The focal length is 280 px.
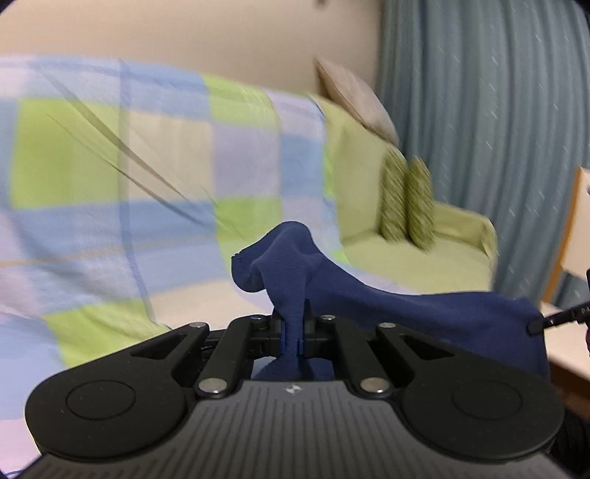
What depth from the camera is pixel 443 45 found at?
1303mm

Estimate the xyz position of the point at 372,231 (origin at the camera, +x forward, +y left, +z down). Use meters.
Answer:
(1.201, -0.352, -0.049)

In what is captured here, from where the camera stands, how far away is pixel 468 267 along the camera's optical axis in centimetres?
101.2

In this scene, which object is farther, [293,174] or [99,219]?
[293,174]

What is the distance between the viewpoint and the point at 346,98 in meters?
1.14

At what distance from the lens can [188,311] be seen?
0.44 metres

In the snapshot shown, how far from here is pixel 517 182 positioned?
4.087 feet

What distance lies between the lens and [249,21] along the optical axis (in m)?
0.82

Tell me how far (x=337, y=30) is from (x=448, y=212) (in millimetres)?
1247

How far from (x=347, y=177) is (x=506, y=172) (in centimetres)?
119.7

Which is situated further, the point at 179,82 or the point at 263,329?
the point at 179,82

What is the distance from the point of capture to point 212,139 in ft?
1.65

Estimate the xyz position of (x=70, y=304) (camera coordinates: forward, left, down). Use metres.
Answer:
(0.308, 0.344, 0.095)

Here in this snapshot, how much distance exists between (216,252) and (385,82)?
69.41 inches

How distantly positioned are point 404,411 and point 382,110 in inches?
58.14

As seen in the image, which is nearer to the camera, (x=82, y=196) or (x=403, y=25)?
(x=82, y=196)

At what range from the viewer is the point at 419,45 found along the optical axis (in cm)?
137.7
